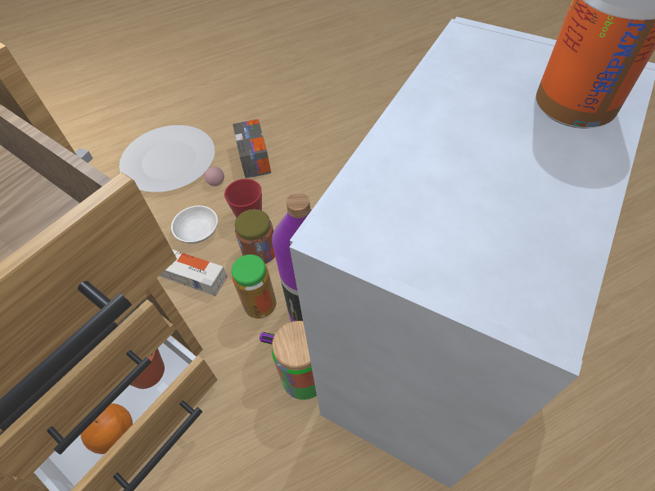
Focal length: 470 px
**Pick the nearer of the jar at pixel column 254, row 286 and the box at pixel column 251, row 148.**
Between the jar at pixel column 254, row 286 and the box at pixel column 251, row 148, the lens is nearest to the jar.

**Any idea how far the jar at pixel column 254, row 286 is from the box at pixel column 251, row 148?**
The actual distance between the jar at pixel column 254, row 286 and the box at pixel column 251, row 148 is close to 37.6 cm.

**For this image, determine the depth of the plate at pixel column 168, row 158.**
The range from the camera to the plate at pixel column 168, row 158 is 109.6 cm.

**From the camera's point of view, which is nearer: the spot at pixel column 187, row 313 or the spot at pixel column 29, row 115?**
Of the spot at pixel column 187, row 313 and the spot at pixel column 29, row 115, the one in front from the camera's view is the spot at pixel column 29, row 115.

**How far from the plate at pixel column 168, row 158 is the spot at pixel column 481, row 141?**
A string stretched from the spot at pixel column 481, row 141 to the plate at pixel column 168, row 158 would measure 85.2 cm.

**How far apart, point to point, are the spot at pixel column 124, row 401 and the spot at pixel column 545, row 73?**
The spot at pixel column 124, row 401 and the spot at pixel column 545, row 73 are 74.2 cm apart.

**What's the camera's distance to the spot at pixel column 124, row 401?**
From the look of it, the spot at pixel column 124, row 401 is 75.2 cm from the camera.

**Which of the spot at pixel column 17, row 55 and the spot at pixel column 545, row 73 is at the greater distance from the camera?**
Between the spot at pixel column 545, row 73 and the spot at pixel column 17, row 55, the one that lies farther from the camera is the spot at pixel column 17, row 55.

